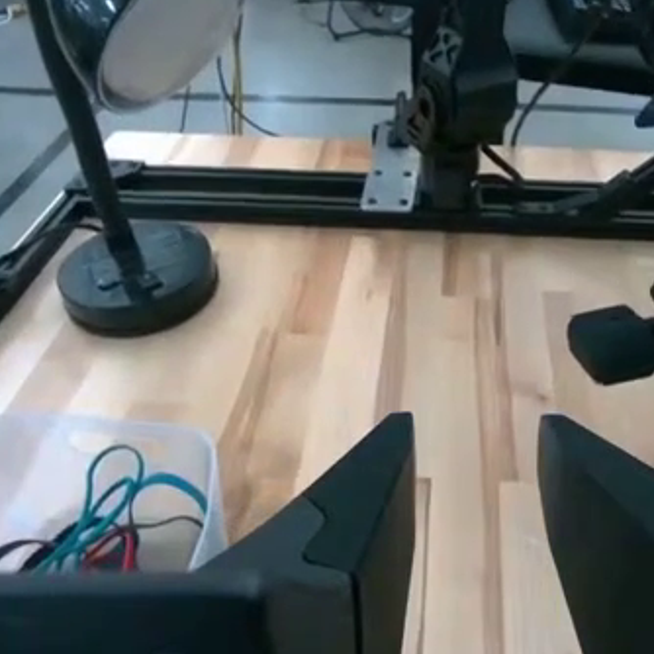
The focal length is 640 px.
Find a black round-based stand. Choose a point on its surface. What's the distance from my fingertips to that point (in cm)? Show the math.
Where the fingertips would meet: at (479, 442), depth ≈ 11.0 cm
Black round-based stand: at (143, 304), depth ≈ 49.8 cm
Forward = object depth - fingertip depth = 49.8 - 11.0 = 38.8 cm
Right of the fingertips ≈ -22.8 cm
Down from the fingertips ≈ -4.0 cm
Straight-line distance = sqrt(forward^2 + right^2 + down^2) = sqrt(38.8^2 + (-22.8)^2 + (-4.0)^2) = 45.2 cm
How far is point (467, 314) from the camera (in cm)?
53.0
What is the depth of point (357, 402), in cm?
45.9
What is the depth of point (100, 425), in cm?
44.1
